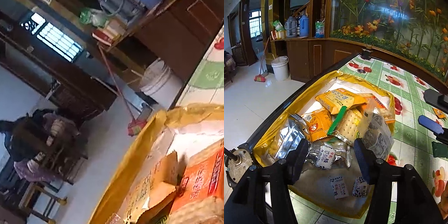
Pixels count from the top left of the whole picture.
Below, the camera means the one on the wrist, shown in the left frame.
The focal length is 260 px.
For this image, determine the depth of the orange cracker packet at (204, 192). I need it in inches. 7.0 in
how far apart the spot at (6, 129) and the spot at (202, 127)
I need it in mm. 3111 mm
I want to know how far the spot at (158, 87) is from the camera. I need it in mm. 1936 mm
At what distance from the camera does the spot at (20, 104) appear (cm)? 505.0 cm
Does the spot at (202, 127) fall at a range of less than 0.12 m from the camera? no
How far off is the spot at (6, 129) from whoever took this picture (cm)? 304.1 cm
